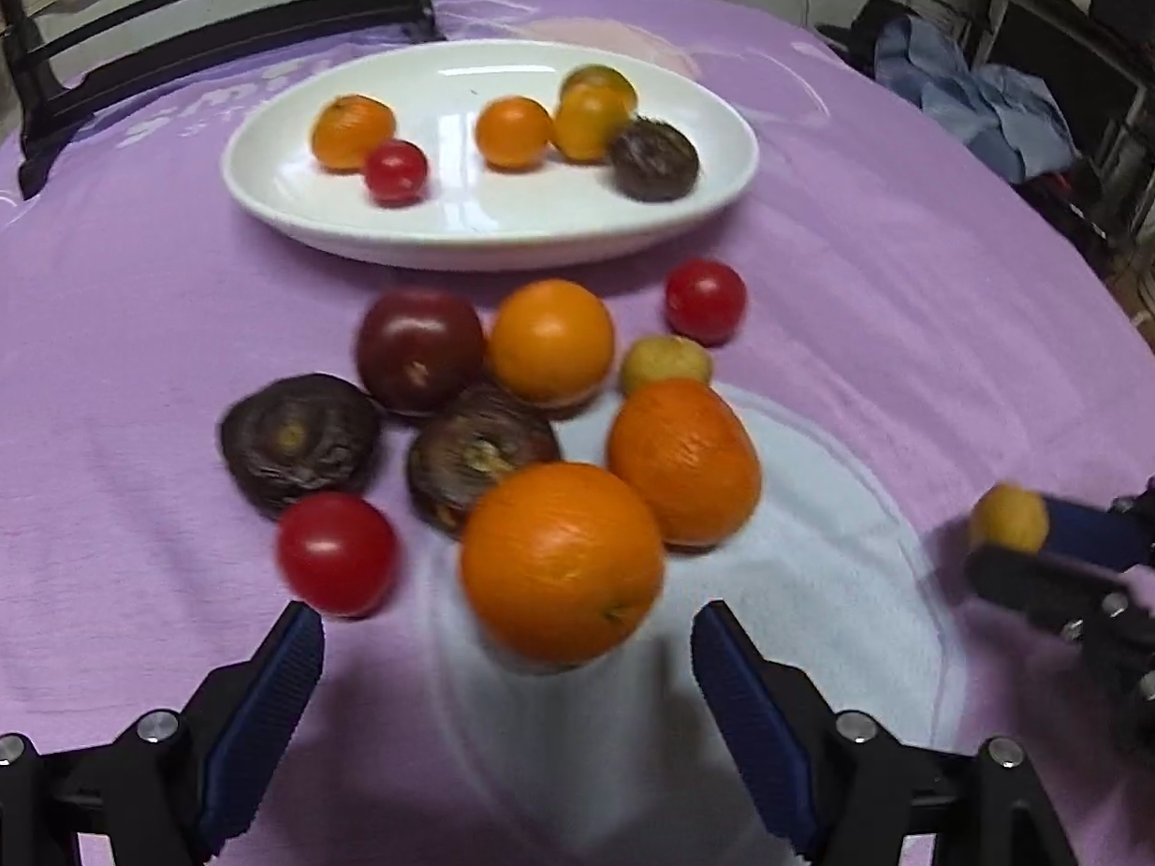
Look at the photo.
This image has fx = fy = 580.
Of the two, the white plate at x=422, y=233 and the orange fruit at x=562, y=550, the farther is the white plate.
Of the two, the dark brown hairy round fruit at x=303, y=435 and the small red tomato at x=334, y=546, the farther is the dark brown hairy round fruit.
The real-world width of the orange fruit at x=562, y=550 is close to 4.2 centimetres.
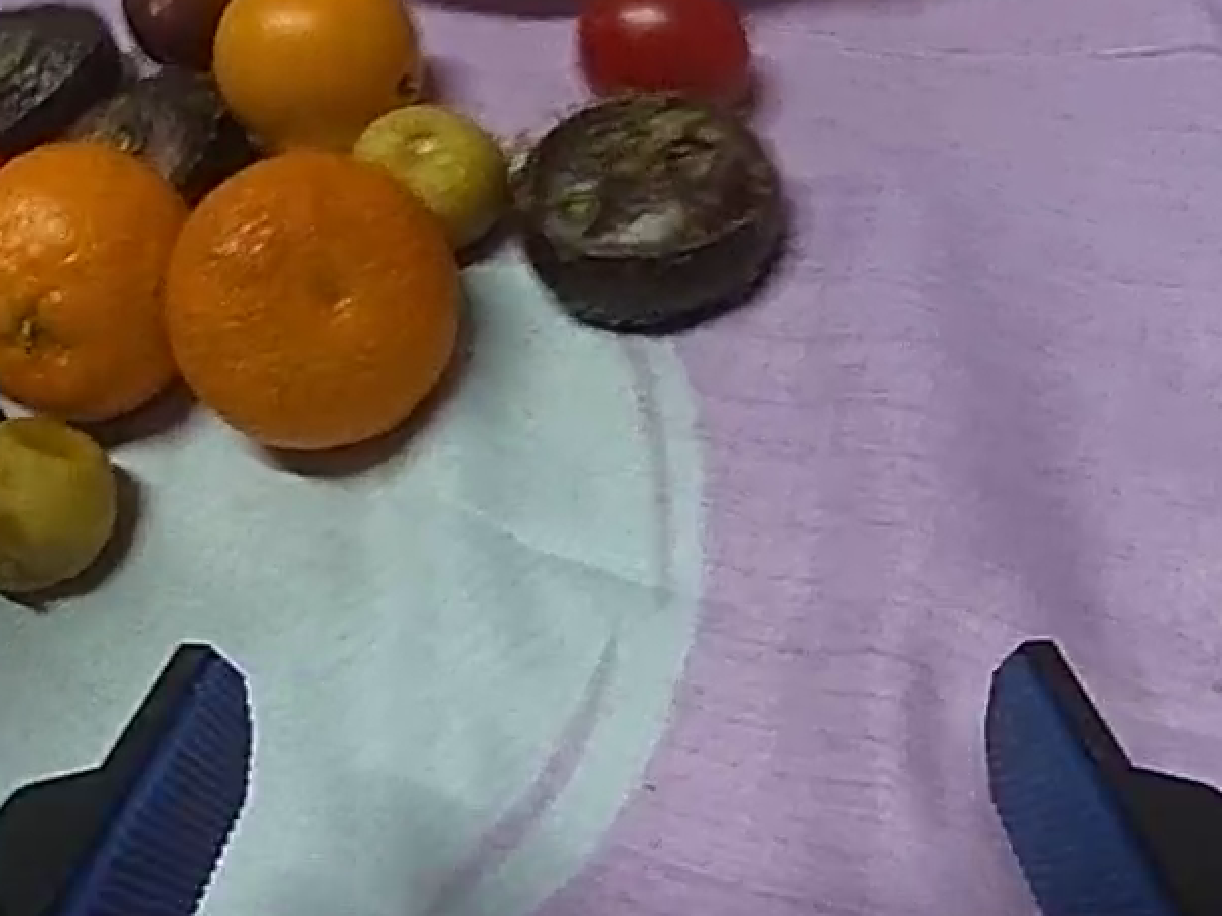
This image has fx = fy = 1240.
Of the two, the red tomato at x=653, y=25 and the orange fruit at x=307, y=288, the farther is the red tomato.
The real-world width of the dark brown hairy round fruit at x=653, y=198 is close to 4.0 centimetres.
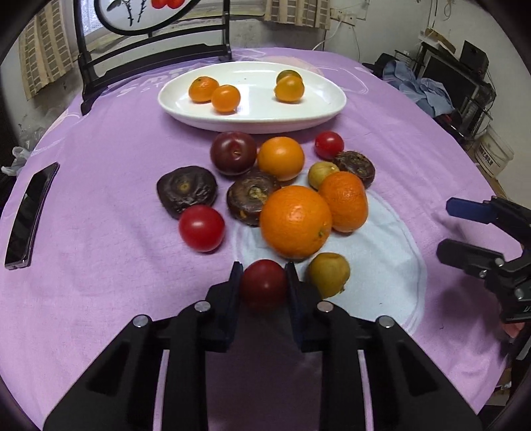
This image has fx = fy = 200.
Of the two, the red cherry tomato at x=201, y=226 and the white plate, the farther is the white plate.
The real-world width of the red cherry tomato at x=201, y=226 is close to 3.1 centimetres.
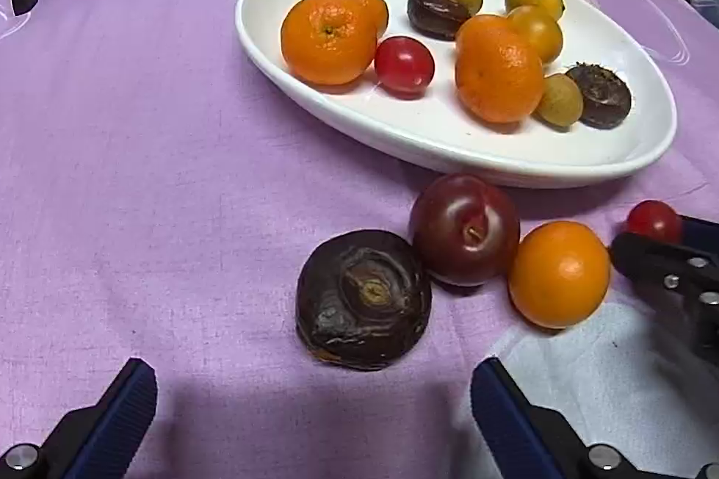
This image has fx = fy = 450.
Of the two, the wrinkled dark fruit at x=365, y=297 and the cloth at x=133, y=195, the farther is the cloth.
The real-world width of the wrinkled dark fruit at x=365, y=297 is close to 4.2 centimetres.
